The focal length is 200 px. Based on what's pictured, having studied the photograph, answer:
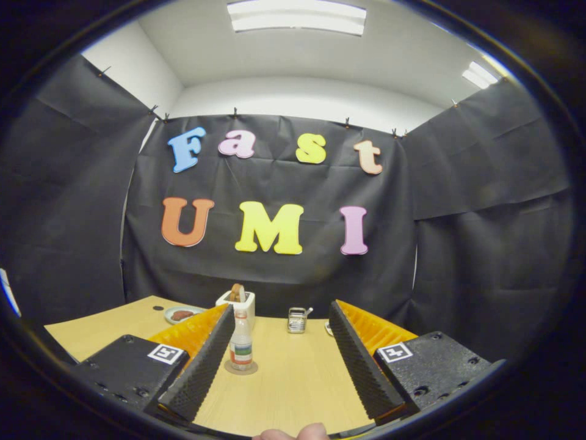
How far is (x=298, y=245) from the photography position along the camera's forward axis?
1039 mm

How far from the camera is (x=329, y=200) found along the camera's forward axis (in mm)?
1122

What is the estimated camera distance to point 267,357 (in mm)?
483

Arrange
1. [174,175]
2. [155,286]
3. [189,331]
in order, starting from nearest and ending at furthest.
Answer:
[189,331] → [155,286] → [174,175]

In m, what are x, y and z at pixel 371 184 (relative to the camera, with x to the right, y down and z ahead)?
(0.485, -0.254, 1.155)

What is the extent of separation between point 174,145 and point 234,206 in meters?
0.773

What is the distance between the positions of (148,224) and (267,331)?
39.06 inches

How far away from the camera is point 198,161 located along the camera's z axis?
45.63 inches

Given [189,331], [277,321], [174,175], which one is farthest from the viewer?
[174,175]

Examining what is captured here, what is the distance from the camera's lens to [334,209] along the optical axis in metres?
1.105

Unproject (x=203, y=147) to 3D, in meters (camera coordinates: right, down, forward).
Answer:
(-0.601, -0.575, 1.190)

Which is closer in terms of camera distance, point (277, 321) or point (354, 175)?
point (277, 321)

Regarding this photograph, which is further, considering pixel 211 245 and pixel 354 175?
pixel 354 175

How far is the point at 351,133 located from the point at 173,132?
4.394 feet

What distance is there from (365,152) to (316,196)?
53.0cm

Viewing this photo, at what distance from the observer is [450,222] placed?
838mm

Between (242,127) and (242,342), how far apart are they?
4.623 ft

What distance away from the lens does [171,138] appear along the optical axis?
1207mm

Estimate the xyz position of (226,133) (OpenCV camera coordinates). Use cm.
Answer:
(-45.5, -69.9, 122.4)

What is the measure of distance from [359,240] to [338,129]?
2.961 feet

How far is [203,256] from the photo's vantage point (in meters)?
0.994

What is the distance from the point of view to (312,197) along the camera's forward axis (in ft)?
3.703
